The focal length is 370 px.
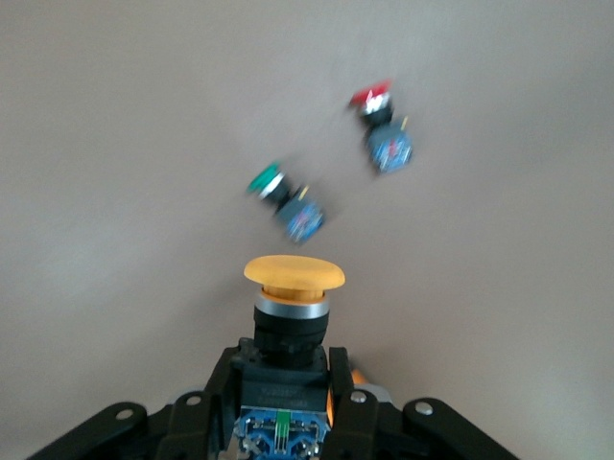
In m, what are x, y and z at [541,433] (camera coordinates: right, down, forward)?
(0.289, 0.252, 0.457)

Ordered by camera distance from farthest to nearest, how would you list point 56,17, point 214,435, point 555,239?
point 555,239
point 56,17
point 214,435

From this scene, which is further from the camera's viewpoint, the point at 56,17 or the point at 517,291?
the point at 517,291

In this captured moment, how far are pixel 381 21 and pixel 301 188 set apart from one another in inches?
6.99

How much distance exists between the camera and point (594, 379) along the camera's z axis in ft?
1.44

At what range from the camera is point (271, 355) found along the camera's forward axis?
0.455 feet

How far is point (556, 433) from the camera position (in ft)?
1.50

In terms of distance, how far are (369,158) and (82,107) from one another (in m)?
0.29

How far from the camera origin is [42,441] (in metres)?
0.46

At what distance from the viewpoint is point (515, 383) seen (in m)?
0.44

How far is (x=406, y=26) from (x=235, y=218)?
255 mm

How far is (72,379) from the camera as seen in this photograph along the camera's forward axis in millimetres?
439

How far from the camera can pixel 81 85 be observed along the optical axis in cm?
36.5

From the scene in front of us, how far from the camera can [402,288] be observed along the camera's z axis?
1.357 ft

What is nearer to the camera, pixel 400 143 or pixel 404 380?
pixel 400 143

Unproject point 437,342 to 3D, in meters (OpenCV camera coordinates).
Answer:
(0.149, 0.129, 0.429)

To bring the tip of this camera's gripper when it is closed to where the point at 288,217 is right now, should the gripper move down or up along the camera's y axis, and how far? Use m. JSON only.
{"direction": "up", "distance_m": 0.074}

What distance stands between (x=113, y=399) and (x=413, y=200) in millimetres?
422

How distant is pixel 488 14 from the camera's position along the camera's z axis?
351mm

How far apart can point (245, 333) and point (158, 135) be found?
234mm

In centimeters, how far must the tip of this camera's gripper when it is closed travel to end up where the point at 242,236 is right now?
25.0

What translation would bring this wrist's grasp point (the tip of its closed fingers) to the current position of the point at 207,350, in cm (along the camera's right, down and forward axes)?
(-10.7, 7.9, 26.7)

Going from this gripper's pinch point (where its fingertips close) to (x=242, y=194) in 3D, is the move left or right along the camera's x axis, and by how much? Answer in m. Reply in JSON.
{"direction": "left", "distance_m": 0.060}

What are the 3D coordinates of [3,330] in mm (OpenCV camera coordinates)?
(-353, 114, 424)

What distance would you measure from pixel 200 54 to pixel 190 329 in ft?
0.96

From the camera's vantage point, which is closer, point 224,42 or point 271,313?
point 271,313

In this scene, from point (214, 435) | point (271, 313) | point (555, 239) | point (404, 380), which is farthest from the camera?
point (404, 380)
